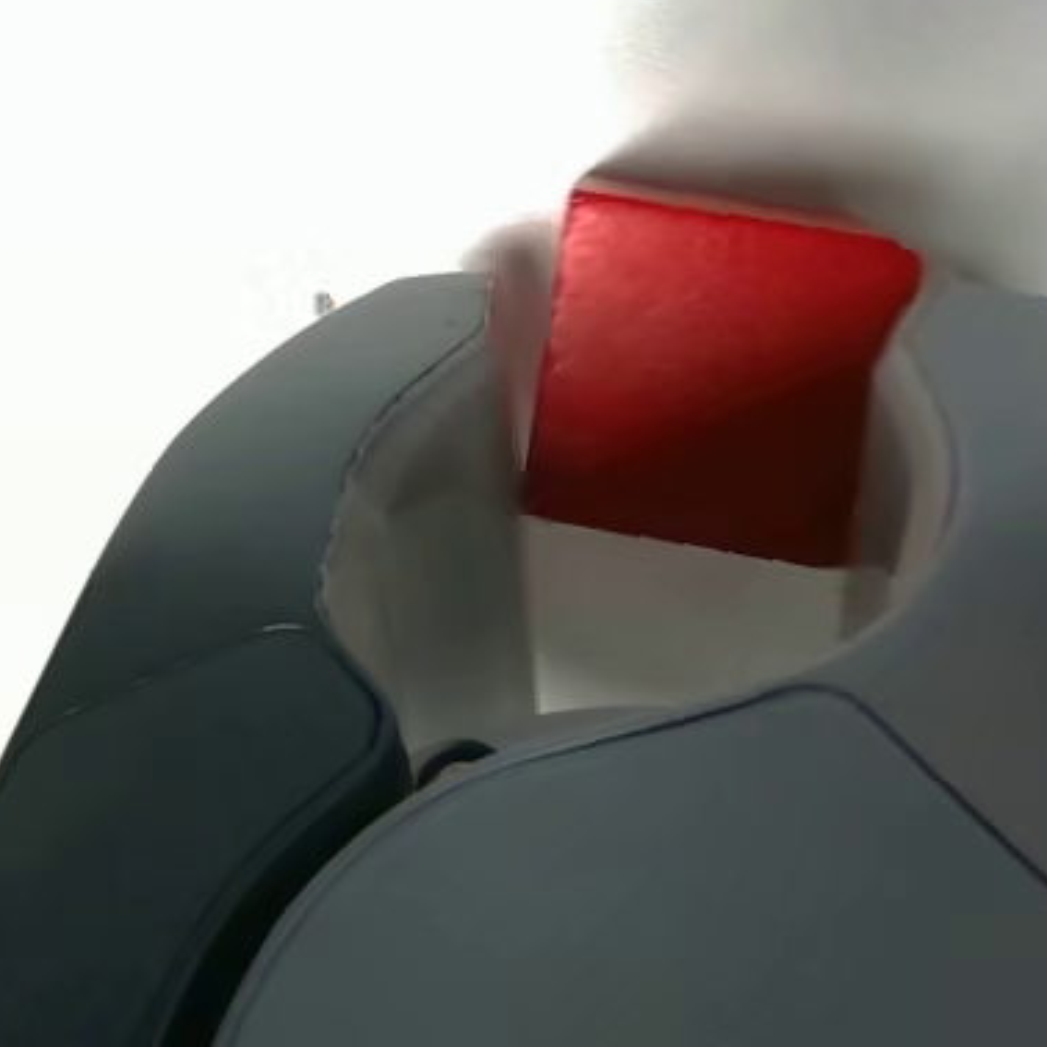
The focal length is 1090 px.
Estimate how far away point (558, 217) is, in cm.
16.1
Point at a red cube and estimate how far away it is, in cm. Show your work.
Location: (716, 369)
Edge pixels: (689, 543), (748, 210)
Apparent size = √((748 − 689)² + (543 − 210)²) = 338 px
Actual size ≈ 3.8 cm
Depth = focal length × actual size ÷ apparent size = 1090 × 3.8 ÷ 338 = 12.3 cm
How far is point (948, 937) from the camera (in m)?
0.051
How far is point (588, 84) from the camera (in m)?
0.156
